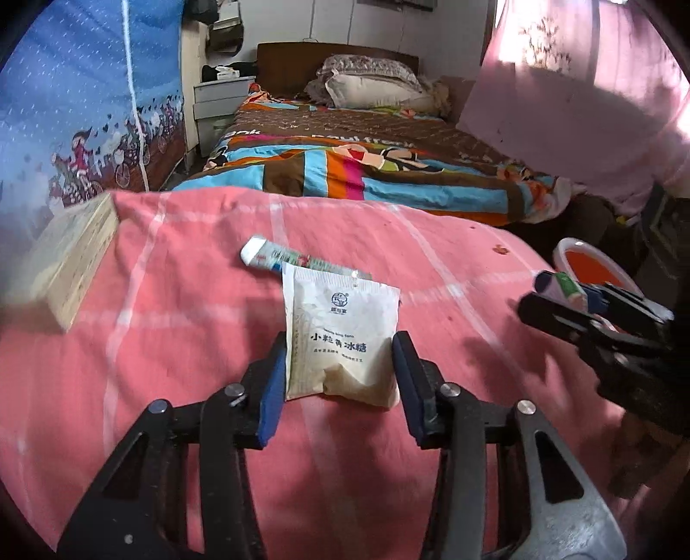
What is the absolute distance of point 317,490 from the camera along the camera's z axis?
78 mm

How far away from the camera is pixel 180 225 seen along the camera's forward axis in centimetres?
18.0

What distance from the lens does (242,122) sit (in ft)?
3.15

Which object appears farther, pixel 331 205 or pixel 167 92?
pixel 167 92

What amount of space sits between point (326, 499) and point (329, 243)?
15.2 centimetres

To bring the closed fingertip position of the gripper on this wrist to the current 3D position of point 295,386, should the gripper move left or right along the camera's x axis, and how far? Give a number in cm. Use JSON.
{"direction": "left", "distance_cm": 1.9}

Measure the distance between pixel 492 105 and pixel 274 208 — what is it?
5.572 ft

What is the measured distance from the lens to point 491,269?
0.18 m

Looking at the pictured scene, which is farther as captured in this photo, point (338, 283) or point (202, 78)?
point (202, 78)

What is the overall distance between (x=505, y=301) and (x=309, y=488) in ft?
0.54

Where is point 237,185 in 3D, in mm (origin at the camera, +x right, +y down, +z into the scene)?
(-178, -156, 420)

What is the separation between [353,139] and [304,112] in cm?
62.5

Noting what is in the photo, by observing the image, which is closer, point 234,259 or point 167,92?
point 234,259

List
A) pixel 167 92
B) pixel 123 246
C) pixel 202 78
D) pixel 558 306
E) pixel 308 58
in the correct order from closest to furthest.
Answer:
pixel 558 306
pixel 123 246
pixel 167 92
pixel 202 78
pixel 308 58

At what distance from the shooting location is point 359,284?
127 mm

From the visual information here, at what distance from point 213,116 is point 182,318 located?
2000 millimetres

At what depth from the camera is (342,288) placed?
0.407ft

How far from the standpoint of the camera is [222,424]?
0.198 feet

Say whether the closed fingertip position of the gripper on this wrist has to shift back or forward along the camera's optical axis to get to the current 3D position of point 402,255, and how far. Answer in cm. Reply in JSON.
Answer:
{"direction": "forward", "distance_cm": 5.5}

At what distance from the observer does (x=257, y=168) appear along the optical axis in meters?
0.43

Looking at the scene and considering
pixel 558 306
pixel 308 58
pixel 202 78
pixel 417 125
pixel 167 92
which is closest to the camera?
pixel 558 306

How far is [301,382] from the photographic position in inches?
4.24

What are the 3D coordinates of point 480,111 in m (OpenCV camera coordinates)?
(0.892, -1.040, 1.277)

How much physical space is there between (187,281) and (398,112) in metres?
1.86

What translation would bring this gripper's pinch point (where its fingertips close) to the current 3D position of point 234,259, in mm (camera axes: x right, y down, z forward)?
(-68, -45, 33)

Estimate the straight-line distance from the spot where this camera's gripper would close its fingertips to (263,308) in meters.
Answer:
0.04

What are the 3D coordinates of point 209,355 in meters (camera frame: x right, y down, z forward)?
(-0.064, 0.039, 0.114)
